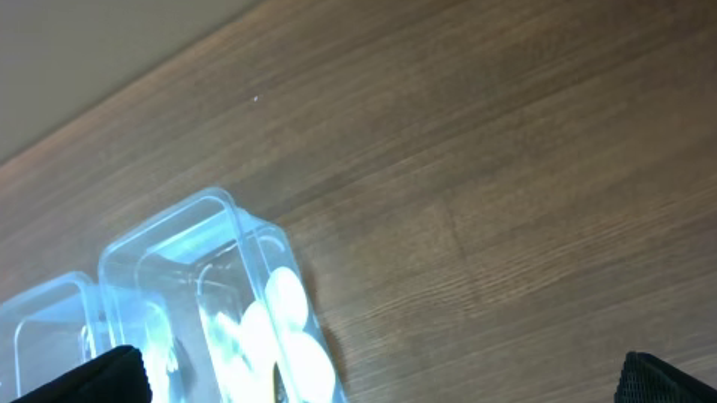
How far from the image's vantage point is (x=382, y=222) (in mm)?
426

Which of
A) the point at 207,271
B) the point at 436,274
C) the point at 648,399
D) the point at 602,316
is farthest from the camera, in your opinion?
the point at 207,271

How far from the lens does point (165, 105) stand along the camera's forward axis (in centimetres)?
54.1

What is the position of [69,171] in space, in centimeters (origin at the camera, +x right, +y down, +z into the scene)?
(-33.0, -3.4, 56.9)

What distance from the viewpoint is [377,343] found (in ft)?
1.330

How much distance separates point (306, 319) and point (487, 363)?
0.158 metres

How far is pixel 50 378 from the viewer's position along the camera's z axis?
0.486m

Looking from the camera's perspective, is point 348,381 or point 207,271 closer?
point 348,381

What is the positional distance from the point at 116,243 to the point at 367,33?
11.56 inches

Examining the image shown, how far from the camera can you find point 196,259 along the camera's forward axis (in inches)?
18.59

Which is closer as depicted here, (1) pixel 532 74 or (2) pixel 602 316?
(2) pixel 602 316

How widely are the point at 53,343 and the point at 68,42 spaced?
0.301 m

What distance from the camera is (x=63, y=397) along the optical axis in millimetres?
74

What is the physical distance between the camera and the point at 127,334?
1.577ft

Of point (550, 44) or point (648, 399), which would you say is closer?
point (648, 399)

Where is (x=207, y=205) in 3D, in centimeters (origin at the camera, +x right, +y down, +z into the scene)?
(-12.0, 0.4, 39.4)

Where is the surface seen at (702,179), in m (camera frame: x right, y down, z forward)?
(0.256, -0.017, 0.346)

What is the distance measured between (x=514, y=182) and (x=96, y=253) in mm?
434

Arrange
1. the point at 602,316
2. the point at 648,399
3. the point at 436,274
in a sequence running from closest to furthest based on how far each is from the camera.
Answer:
1. the point at 648,399
2. the point at 602,316
3. the point at 436,274

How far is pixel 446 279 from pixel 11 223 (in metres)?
0.514

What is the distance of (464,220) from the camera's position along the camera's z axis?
402mm

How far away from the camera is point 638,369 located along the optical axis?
0.087m

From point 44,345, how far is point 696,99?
61.7 cm
